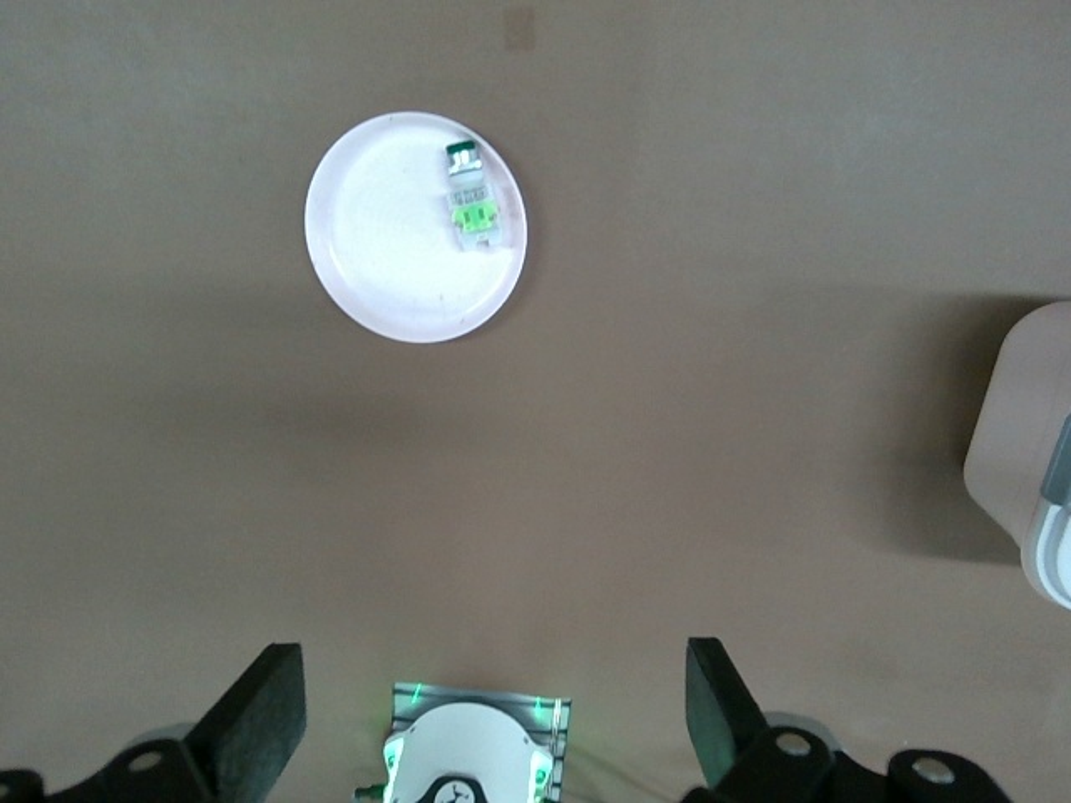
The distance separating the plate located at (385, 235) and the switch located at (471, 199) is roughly 8.8 cm.
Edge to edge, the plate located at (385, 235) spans 18.4 cm.
